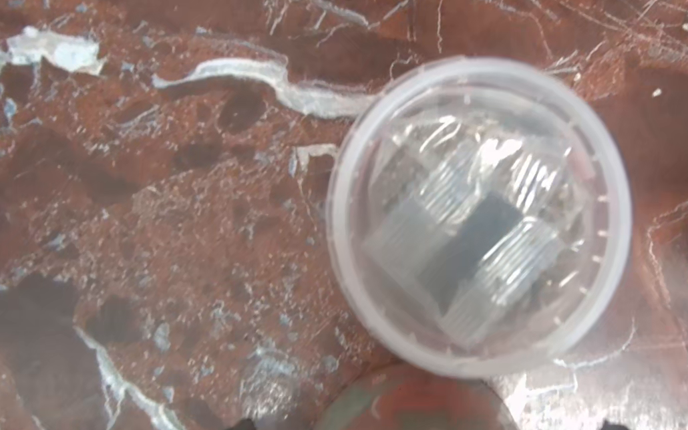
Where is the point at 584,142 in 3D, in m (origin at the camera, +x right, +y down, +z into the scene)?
(0.054, -0.015, 0.092)

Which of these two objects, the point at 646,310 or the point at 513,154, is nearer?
the point at 513,154

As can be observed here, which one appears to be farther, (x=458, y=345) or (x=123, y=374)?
(x=123, y=374)

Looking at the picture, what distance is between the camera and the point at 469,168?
97 millimetres

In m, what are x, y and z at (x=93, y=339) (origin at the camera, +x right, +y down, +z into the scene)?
(-0.085, 0.040, 0.178)

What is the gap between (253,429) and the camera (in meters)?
0.105

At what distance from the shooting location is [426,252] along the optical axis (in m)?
0.100

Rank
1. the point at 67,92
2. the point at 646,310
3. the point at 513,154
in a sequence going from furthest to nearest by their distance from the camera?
the point at 67,92
the point at 646,310
the point at 513,154

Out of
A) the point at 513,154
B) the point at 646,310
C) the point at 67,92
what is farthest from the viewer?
the point at 67,92

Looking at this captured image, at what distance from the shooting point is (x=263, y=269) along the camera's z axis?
0.169 meters

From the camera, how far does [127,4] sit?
17.0cm

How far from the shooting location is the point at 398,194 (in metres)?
0.098

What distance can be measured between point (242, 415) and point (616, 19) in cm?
19.2

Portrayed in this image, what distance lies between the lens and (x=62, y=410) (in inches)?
7.11

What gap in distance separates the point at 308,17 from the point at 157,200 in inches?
3.19

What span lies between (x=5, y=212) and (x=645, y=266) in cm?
22.9

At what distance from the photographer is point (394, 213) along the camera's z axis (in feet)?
0.324

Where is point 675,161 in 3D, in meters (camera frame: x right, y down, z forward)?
(0.124, -0.019, 0.148)

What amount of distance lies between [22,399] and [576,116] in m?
0.201

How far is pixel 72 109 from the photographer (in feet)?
0.574

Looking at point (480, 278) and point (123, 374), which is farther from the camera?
point (123, 374)

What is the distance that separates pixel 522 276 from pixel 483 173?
0.080ft
